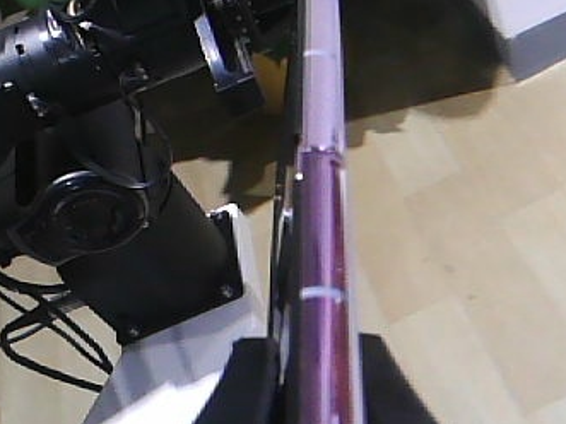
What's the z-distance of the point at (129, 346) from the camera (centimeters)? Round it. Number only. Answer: 57
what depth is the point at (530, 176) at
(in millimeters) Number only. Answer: 1523
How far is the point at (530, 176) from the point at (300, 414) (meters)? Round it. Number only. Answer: 1.51
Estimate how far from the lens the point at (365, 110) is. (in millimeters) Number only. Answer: 1789
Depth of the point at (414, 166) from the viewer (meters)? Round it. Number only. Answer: 1.64
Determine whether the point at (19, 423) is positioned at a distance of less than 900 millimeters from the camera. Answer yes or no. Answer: No
